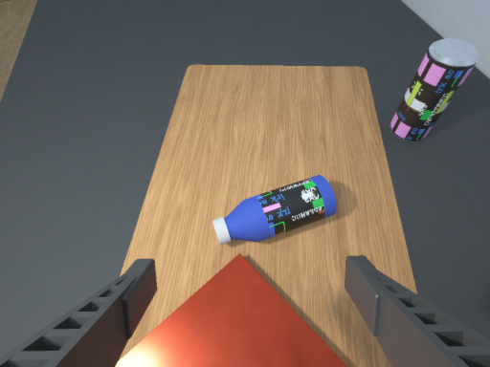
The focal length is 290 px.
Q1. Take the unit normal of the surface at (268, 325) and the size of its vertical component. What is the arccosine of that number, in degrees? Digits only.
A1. 0

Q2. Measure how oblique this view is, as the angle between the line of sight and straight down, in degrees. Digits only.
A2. 34

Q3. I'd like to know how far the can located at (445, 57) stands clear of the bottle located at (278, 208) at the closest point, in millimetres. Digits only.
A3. 163

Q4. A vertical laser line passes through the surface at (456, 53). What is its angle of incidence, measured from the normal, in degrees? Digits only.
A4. 0

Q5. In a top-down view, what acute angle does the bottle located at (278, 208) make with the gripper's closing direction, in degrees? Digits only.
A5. 19

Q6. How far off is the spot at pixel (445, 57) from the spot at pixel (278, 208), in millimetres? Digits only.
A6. 255

